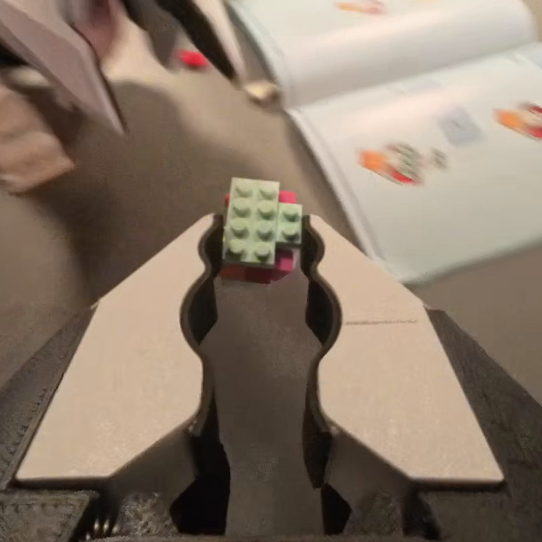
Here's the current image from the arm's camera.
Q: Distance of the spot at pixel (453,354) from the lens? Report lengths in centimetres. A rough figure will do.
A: Roughly 8 centimetres.
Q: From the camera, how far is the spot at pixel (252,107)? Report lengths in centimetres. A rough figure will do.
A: Roughly 27 centimetres.
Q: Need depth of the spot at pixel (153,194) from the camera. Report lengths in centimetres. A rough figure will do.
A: Roughly 24 centimetres.
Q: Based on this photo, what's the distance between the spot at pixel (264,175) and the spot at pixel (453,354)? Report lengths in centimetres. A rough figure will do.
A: Roughly 17 centimetres.
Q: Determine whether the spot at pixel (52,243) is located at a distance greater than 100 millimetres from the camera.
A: Yes.
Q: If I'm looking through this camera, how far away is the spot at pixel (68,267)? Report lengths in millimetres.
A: Roughly 215 millimetres.
